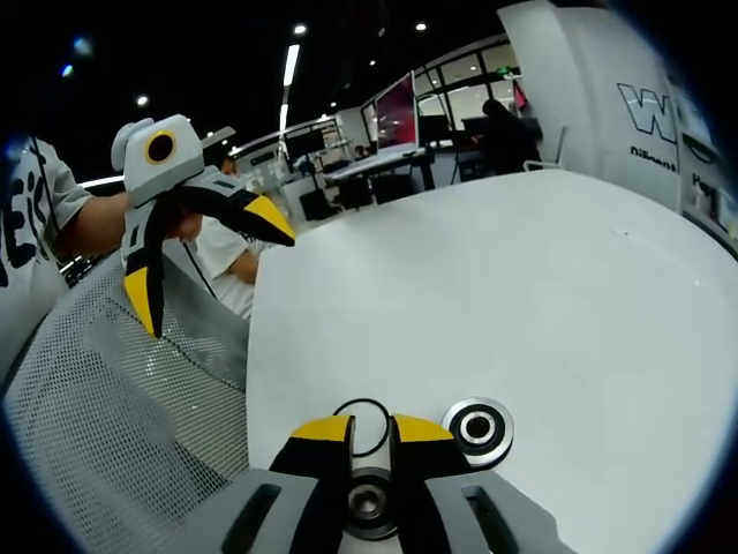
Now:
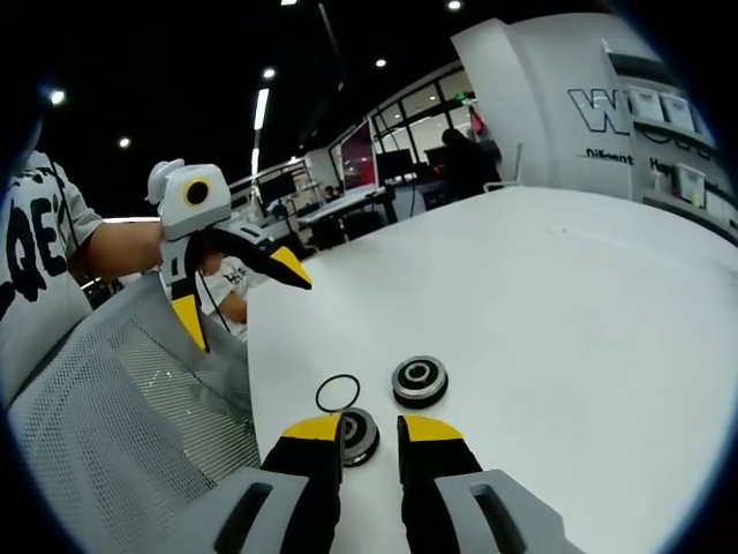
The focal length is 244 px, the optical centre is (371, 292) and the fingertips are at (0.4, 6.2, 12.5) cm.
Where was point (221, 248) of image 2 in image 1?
[196, 208]
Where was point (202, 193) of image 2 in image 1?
[166, 148]
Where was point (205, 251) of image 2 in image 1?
[180, 213]
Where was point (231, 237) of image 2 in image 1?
[208, 196]
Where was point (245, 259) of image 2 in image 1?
[219, 216]
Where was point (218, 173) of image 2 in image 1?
[186, 125]
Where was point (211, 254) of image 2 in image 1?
[187, 216]
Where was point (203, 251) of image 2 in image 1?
[178, 213]
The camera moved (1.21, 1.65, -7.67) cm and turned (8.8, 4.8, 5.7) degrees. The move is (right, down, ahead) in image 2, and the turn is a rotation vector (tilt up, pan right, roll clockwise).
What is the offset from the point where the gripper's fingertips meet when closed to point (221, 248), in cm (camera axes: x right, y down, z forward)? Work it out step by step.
Match in image 1: (196, 208)
Lens distortion: too large to triangulate
Depth by eye ≈ 21.3 cm
Right of the camera ≈ -15.3 cm
Down from the camera ≈ -4.5 cm
From the fingertips = (right, down, depth) - fingertips = (-15.3, -4.5, 21.3) - (0.4, 6.2, 12.5) = (-15.7, -10.7, 8.8) cm
Would closing now pinch that exact spot? no
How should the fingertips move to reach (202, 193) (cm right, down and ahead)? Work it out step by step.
Match in image 1: (166, 148)
Lens distortion: too large to triangulate
Depth by eye ≈ 17.4 cm
Right of the camera ≈ -15.9 cm
Down from the camera ≈ -9.4 cm
From the fingertips = (right, down, depth) - fingertips = (-15.9, -9.4, 17.4) - (0.4, 6.2, 12.5) = (-16.3, -15.6, 4.9) cm
Would closing now pinch that exact spot? no
